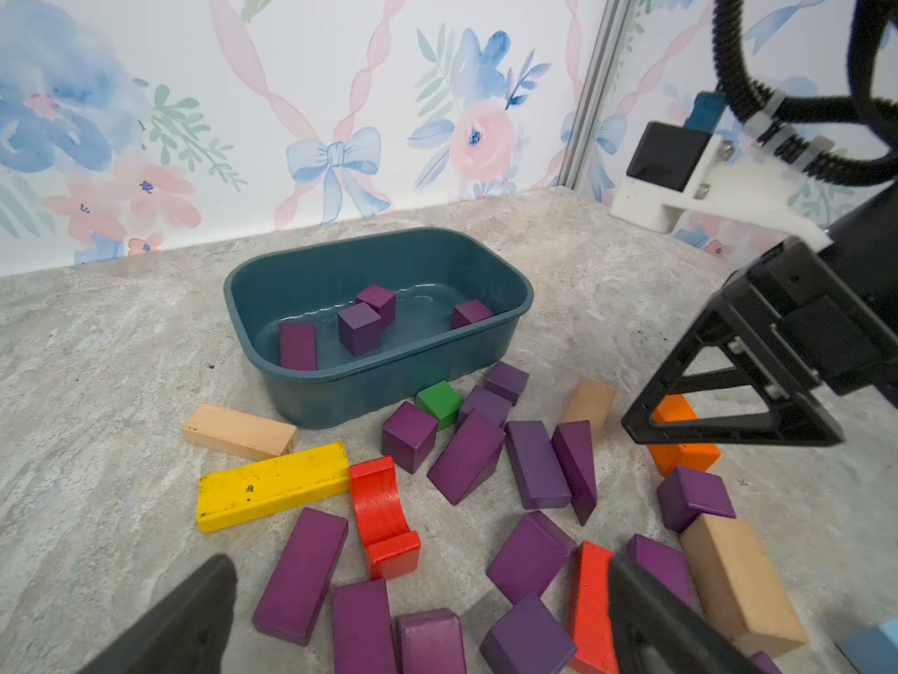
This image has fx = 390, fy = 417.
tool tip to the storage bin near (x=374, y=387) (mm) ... 185
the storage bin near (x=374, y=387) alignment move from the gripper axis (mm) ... left by 35, then down by 59
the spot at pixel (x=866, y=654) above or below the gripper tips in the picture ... below
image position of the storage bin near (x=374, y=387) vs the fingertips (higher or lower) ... higher
